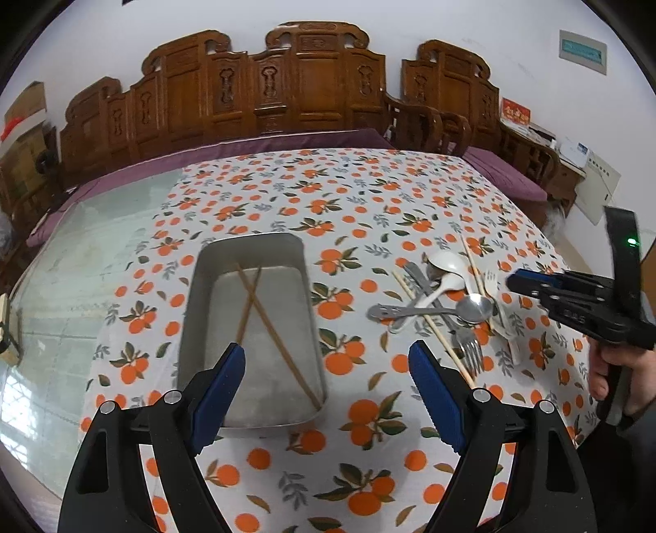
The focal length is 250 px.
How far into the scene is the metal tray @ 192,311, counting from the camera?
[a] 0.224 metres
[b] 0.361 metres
[a]
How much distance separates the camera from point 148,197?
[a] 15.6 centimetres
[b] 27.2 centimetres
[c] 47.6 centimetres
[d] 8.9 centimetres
[c]
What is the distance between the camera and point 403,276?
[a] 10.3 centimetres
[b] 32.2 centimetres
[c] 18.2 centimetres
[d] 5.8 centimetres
[b]
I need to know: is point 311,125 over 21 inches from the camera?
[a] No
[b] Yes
[b]
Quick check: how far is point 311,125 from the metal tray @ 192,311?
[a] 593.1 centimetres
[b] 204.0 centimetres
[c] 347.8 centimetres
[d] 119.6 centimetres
[d]
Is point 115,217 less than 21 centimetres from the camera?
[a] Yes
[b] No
[b]
